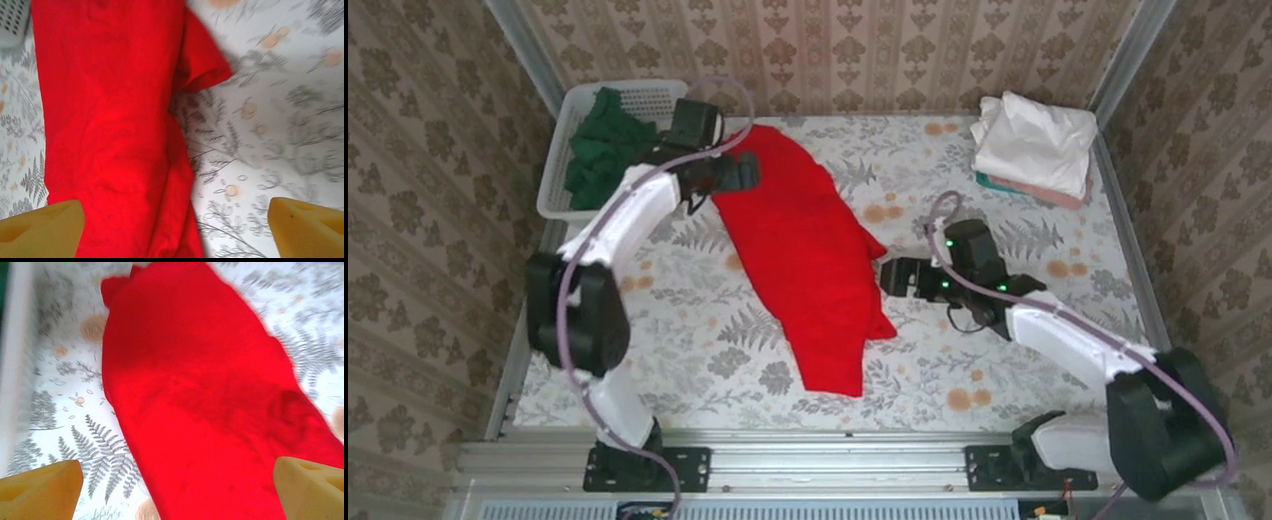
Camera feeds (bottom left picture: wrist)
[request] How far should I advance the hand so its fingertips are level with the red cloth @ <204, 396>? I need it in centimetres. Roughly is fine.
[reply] 16 centimetres
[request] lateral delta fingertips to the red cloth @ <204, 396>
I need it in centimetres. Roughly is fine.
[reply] 4 centimetres to the right
